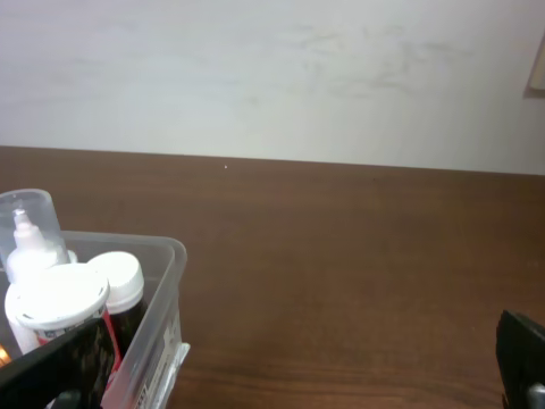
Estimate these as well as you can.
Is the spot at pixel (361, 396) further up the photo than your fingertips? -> Nope
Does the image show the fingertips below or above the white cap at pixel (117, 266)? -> Below
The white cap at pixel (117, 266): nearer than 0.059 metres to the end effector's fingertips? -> Nope
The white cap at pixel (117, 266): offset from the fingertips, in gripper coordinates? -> 0.093 metres left, 0.041 metres down, 0.093 metres forward
